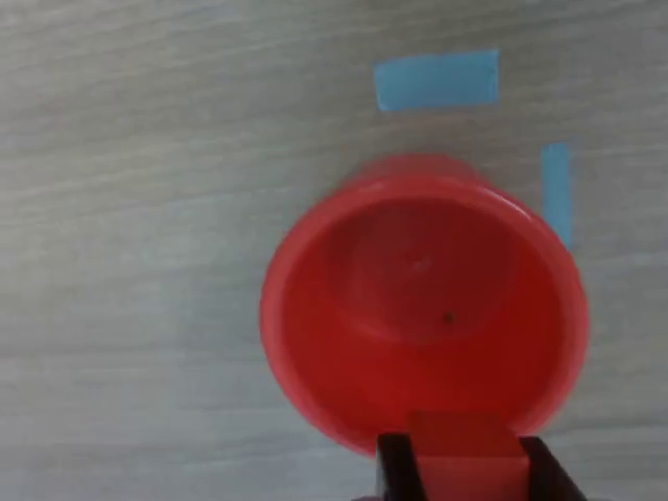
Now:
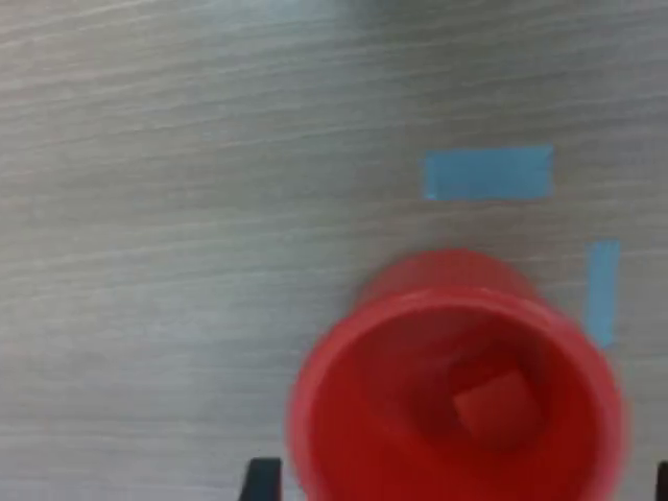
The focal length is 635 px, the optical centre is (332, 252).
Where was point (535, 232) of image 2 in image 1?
[488, 138]
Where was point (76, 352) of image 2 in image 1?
[47, 283]
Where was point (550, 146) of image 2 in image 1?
[498, 48]
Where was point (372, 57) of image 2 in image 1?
out of view
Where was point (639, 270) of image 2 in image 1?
[592, 171]
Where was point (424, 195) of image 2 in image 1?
[375, 107]
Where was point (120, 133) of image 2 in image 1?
[67, 58]
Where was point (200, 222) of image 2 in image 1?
[155, 147]
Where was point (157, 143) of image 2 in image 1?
[104, 67]
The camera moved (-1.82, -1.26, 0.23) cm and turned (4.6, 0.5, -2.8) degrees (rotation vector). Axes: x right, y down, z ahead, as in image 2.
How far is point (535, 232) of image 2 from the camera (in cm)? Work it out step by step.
In image 1: (488, 138)
Lens distortion: small
Without the rotation = (488, 138) rotated by (-4.6, -0.5, 2.8) degrees = (485, 198)
Shift in x = 485 - 535 = -50 px
Pixels from centre = 485 - 332 = 153 px
Depth = (focal length · move right - pixels from centre · move ahead) / shift = (635 · (-1.82) - 153 · 0.23) / (-50) = (-1155.7 - 35.19) / (-50) = -1190.89 / (-50) = 23.8 cm
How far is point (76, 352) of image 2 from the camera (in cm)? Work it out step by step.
In image 1: (47, 283)
Lens distortion: small
Without the rotation = (47, 283) rotated by (-4.6, -0.5, 2.8) degrees = (36, 320)
Shift in x = 36 - 76 = -40 px
Pixels from centre = 36 - 332 = -296 px
Depth = (focal length · move right - pixels from centre · move ahead) / shift = (635 · (-1.82) - (-296) · 0.23) / (-40) = (-1155.7 - (-68.08)) / (-40) = -1087.62 / (-40) = 27.2 cm
